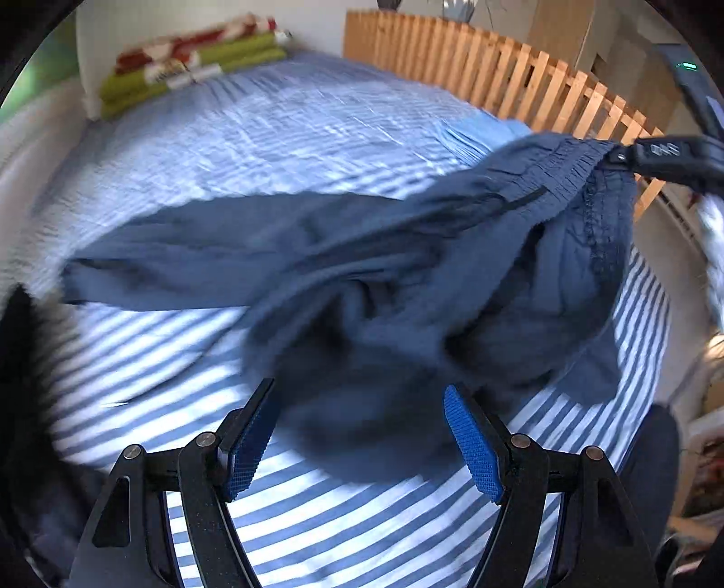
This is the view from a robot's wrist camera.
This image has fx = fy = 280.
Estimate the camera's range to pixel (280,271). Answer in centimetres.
It's about 26.6 cm away.

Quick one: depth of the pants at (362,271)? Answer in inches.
I'd estimate 10.4 in.

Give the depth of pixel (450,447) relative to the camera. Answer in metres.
About 0.204 m.

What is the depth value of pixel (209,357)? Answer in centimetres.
Maybe 22.1 cm.

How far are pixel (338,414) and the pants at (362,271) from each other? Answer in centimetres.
About 13.2 cm, straight-line.

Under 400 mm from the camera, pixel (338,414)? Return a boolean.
true

